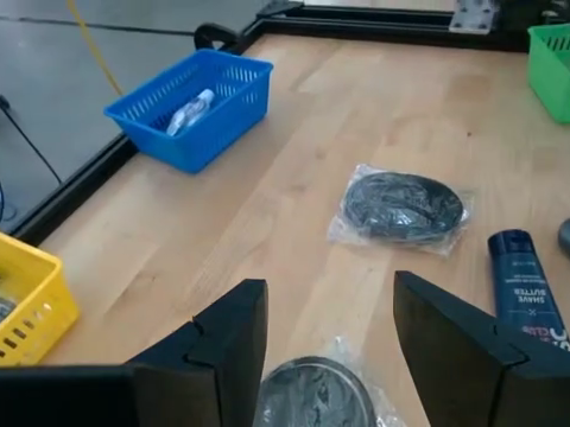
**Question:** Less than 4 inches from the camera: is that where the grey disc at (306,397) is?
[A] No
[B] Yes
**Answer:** [A]

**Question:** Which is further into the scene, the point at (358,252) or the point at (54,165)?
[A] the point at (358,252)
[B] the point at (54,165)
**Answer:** [B]

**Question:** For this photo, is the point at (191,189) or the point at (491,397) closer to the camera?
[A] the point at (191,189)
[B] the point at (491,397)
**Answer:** [B]

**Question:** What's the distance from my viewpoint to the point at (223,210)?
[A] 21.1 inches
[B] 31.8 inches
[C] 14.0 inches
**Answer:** [C]

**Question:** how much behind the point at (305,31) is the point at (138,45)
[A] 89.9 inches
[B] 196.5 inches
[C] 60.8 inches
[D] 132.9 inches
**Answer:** [A]

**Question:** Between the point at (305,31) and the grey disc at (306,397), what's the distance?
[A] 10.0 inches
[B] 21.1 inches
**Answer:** [B]

